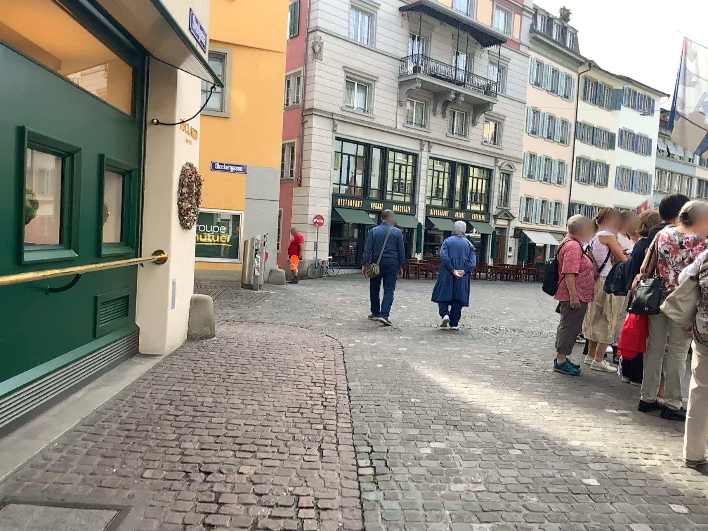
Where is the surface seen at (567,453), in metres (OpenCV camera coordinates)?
(1.34, 1.15, 3.62)

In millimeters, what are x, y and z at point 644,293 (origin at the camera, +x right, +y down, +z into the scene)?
(2253, 208, 4484)

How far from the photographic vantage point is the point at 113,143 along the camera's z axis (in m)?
4.83

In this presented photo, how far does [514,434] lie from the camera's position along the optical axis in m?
3.97

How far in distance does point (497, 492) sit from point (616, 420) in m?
1.70

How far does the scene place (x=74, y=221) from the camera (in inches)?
165

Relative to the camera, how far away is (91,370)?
4465mm

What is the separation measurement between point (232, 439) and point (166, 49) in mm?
2876

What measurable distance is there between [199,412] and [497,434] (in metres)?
2.08

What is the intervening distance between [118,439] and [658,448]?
11.0 ft

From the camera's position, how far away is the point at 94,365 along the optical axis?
4531 millimetres

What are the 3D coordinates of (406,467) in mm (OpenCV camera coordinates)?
(337, 1165, 3404)

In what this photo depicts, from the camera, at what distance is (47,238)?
4141 millimetres

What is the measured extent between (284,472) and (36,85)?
274cm

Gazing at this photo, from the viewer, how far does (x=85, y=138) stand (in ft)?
14.0

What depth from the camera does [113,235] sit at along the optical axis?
4895 millimetres

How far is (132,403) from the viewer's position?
13.8 feet

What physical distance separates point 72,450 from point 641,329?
13.3 ft
